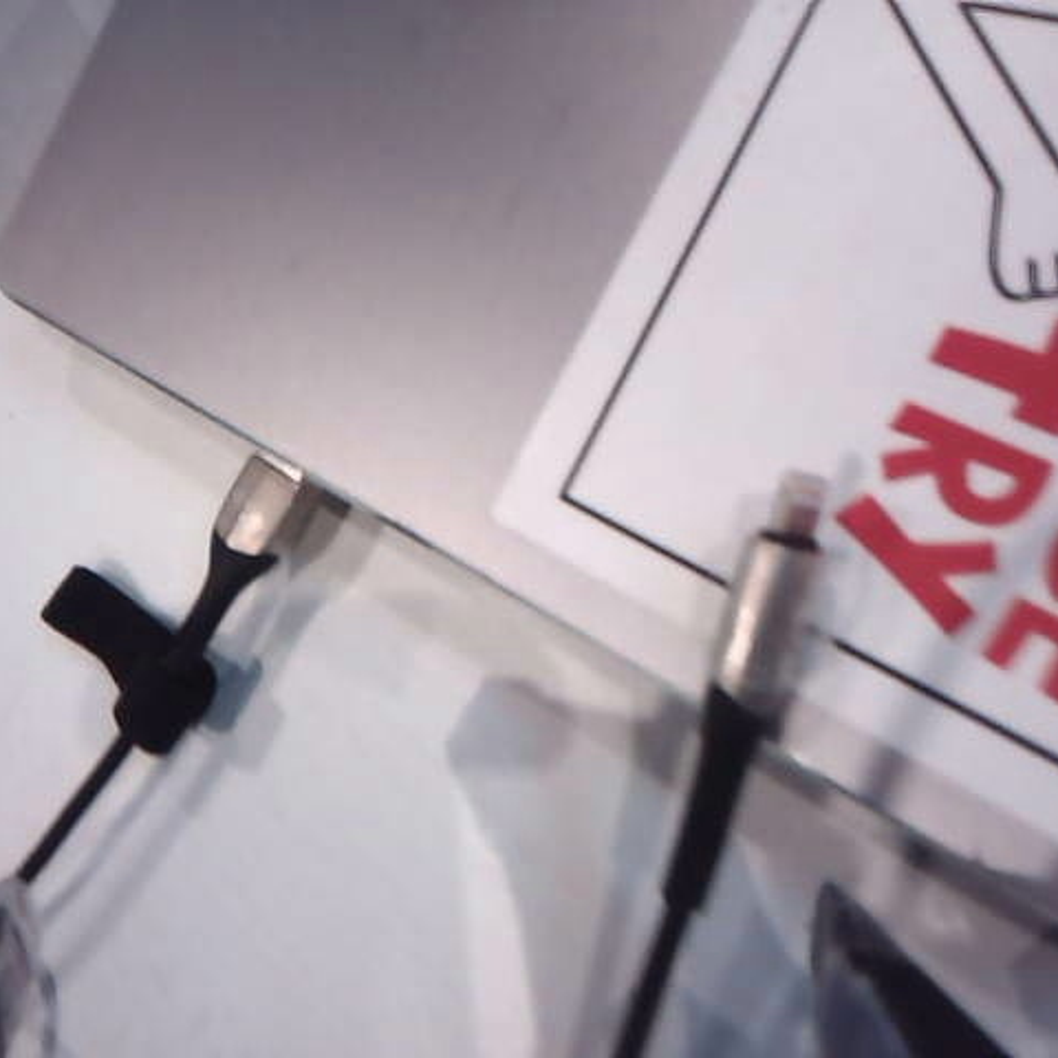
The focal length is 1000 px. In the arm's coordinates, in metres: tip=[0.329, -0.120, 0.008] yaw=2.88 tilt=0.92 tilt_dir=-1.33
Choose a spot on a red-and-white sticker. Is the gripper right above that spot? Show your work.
Red-and-white sticker: pixel (981, 331)
Going straight down, the gripper lands at: (618, 900)
Gap right in the picture ≈ 0.051 m
Gap up in the picture ≈ 0.065 m
Picture right, in the arm's axes = (cos(yaw), sin(yaw)) = (cos(2.88), sin(2.88)) = (-0.966, 0.259)
Picture up, in the arm's axes = (-sin(yaw), cos(yaw)) = (-0.259, -0.966)
Move = gap right * picture right + gap up * picture up = 0.051 * (-0.966, 0.259) + 0.065 * (-0.259, -0.966) = (-0.066, -0.050) m
Target = tip + move = (0.329, -0.120) + (-0.066, -0.050) = (0.263, -0.170) m
Distance to move = sqrt((-0.066)^2 + (-0.050)^2) = 0.083 m
Lined up (within 0.02 m)? 0.083 >= 0.02, so no
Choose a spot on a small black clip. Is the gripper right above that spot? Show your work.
Small black clip: pixel (133, 651)
Going straight down, the gripper lands at: (618, 900)
Gap right in the picture ≈ -0.094 m
Gap up in the picture ≈ 0.037 m
Picture right, in the arm's axes = (cos(yaw), sin(yaw)) = (cos(2.88), sin(2.88)) = (-0.966, 0.259)
Picture up, in the arm's axes = (-sin(yaw), cos(yaw)) = (-0.259, -0.966)
Move = gap right * picture right + gap up * picture up = -0.094 * (-0.966, 0.259) + 0.037 * (-0.259, -0.966) = (0.081, -0.060) m
Target = tip + move = (0.329, -0.120) + (0.081, -0.060) = (0.410, -0.180) m
Distance to move = sqrt(0.081^2 + (-0.060)^2) = 0.101 m
Lined up (within 0.02 m)? 0.101 >= 0.02, so no
